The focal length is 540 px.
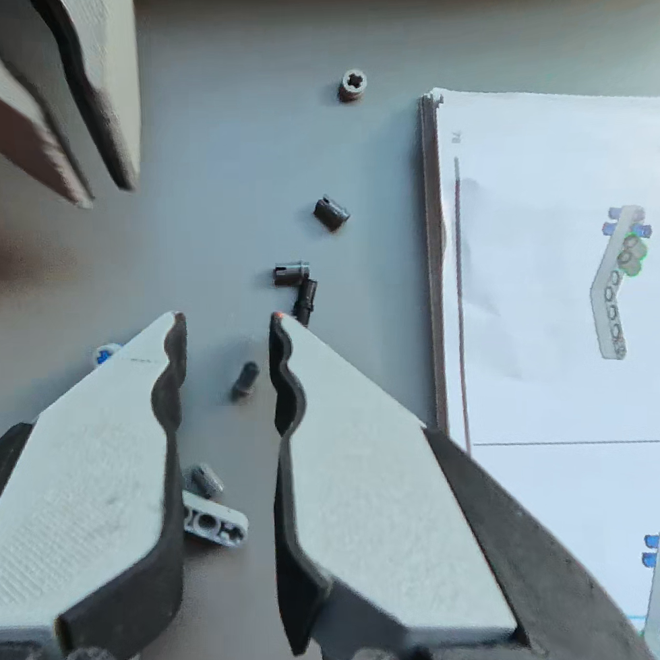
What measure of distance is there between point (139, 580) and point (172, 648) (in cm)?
9.6

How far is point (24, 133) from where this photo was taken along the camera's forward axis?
0.108m

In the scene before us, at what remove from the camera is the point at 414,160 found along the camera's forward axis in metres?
0.179

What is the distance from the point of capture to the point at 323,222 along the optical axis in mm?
168

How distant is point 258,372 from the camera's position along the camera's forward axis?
0.157m

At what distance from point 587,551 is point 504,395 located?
0.047m

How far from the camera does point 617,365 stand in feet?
0.578

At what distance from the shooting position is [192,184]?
0.162m

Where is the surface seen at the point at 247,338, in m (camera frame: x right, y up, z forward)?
(-0.026, -0.002, 0.158)

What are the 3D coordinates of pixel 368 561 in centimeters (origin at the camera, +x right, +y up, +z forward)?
(0.4, -3.1, 7.2)

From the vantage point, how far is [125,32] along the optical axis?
115 millimetres

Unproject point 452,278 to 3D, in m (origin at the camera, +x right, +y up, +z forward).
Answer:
(0.032, 0.014, 0.167)

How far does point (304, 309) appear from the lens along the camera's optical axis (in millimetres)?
159

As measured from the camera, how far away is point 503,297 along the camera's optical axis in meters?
0.171
